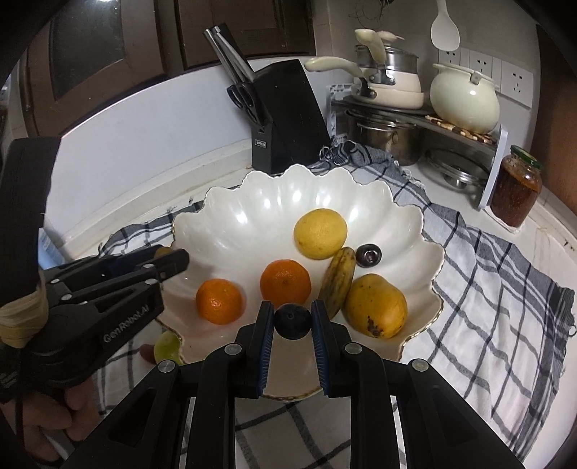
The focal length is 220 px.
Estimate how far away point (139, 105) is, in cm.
28.0
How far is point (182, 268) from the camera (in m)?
0.164
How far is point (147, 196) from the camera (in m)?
0.387
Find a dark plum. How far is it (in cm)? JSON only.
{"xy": [293, 320], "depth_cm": 10.6}
